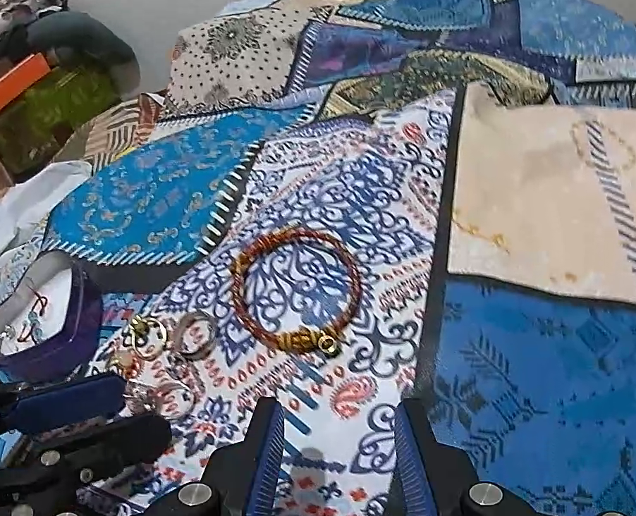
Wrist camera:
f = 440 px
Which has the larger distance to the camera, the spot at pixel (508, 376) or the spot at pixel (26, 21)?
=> the spot at pixel (26, 21)
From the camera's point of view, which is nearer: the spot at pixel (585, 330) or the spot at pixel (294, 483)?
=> the spot at pixel (294, 483)
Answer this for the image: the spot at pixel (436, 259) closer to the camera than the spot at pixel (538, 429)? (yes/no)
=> no
